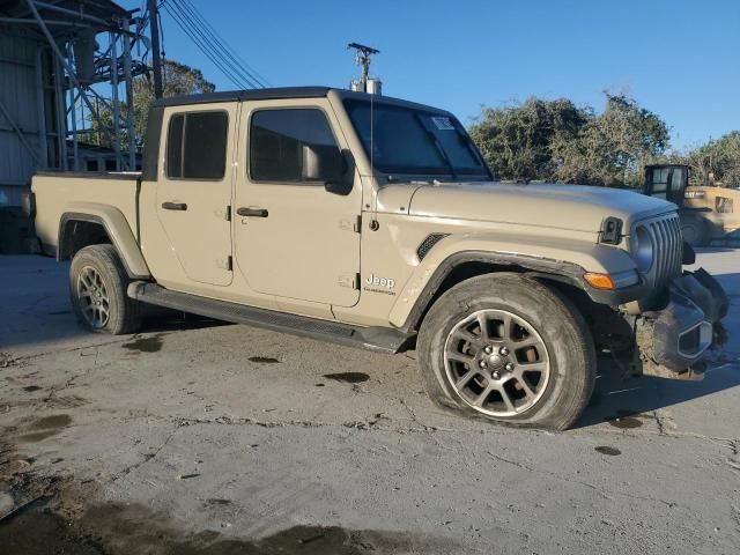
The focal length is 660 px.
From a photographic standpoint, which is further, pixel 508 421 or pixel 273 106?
pixel 273 106

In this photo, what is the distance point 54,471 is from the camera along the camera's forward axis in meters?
3.24

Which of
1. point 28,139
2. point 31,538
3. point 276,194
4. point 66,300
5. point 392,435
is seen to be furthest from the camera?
point 28,139

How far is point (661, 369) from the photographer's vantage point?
12.1ft

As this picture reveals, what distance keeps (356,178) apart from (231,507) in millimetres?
2165

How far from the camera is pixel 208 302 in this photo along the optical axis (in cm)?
520

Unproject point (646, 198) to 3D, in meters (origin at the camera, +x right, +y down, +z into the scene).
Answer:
(1.86, -0.53, 4.40)

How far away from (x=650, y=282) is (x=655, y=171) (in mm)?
15814

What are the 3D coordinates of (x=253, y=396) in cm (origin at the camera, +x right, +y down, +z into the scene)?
(-78, 79, 438)

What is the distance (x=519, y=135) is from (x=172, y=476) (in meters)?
24.0

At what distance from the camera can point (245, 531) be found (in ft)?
8.90

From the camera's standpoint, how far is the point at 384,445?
3598 mm

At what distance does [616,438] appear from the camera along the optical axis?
3688 millimetres

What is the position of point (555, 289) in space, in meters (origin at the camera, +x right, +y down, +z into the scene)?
(1.07, 0.07, 3.79)

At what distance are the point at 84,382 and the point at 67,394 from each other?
273 mm

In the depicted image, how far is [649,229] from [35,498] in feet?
11.5

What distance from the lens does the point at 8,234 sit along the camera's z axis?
14.0 meters

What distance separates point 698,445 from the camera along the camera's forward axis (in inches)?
142

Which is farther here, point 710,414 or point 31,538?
point 710,414

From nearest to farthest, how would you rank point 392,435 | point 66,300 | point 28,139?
point 392,435 → point 66,300 → point 28,139

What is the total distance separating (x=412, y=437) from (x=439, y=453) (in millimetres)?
261

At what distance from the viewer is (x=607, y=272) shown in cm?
335

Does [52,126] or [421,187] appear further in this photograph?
[52,126]
